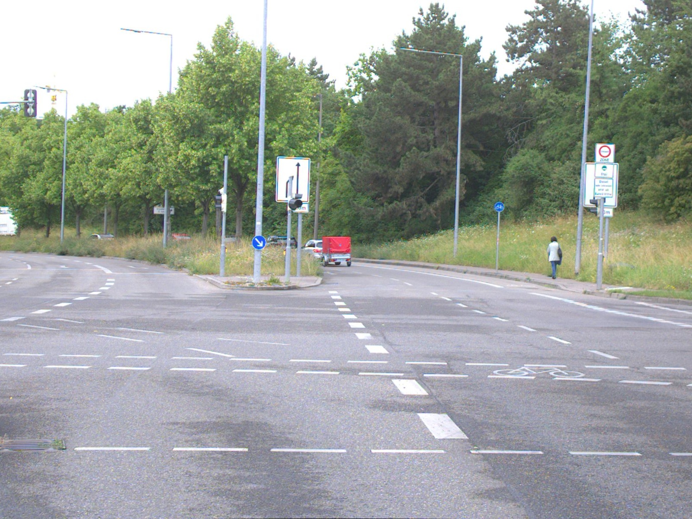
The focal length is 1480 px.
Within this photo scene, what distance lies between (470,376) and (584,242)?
54.6 metres

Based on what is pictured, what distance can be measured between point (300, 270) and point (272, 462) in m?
36.7

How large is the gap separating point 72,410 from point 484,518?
5322 mm

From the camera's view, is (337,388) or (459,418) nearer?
(459,418)

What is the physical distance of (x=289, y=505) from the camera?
8.37m

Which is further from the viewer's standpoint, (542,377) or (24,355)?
(24,355)

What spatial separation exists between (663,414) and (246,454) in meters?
4.25

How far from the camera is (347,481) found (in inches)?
363

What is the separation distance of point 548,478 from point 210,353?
32.6 ft

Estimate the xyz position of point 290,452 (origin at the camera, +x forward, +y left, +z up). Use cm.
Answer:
(1028, 38, -133)

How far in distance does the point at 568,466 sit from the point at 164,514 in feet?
10.2

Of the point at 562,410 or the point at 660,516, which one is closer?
the point at 660,516

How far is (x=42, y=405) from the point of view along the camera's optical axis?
12.5 metres

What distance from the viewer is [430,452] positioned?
10.4m

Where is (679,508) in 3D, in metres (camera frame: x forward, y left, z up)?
(8.47, -1.90, -1.41)

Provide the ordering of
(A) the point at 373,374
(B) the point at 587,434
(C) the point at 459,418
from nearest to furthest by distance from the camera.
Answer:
(B) the point at 587,434 < (C) the point at 459,418 < (A) the point at 373,374

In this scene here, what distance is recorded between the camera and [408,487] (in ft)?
29.2

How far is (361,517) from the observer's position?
7944 mm

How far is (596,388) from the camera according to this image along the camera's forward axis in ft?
49.7

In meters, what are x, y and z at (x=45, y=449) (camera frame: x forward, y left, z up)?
(10.32, 2.10, -1.32)

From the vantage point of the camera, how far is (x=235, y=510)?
26.8 ft

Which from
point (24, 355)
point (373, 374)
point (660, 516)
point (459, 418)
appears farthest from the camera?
point (24, 355)

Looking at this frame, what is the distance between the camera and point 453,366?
1742 cm
